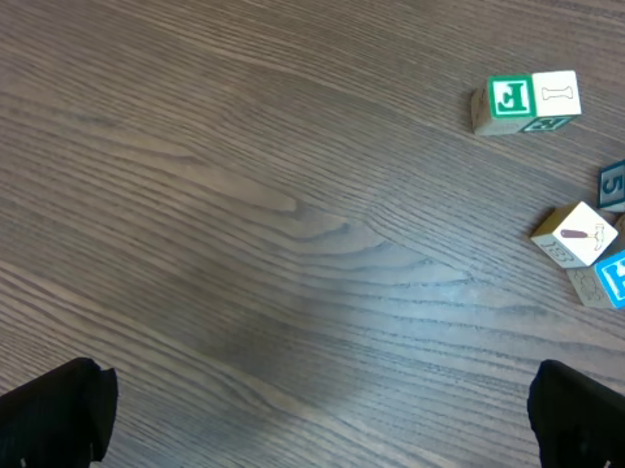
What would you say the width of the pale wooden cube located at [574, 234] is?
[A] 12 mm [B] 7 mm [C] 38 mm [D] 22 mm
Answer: C
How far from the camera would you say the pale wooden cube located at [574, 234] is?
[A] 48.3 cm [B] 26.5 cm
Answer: B
